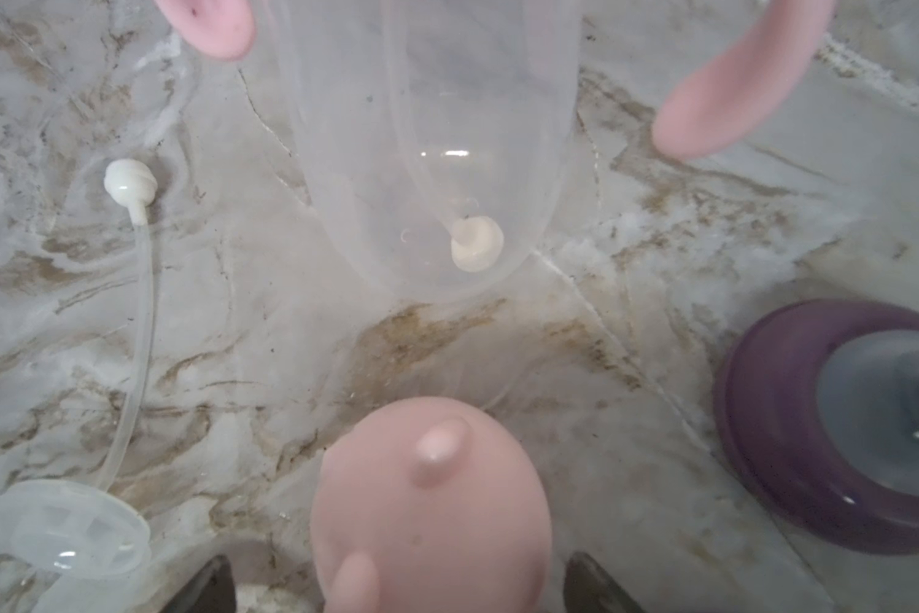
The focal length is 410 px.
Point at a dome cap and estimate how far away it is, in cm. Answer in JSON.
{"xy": [434, 537], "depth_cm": 8.9}
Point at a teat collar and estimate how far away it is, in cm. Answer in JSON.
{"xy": [773, 421], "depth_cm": 11.5}
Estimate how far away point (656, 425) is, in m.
0.13
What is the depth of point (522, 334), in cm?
14.7
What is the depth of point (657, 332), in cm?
14.1
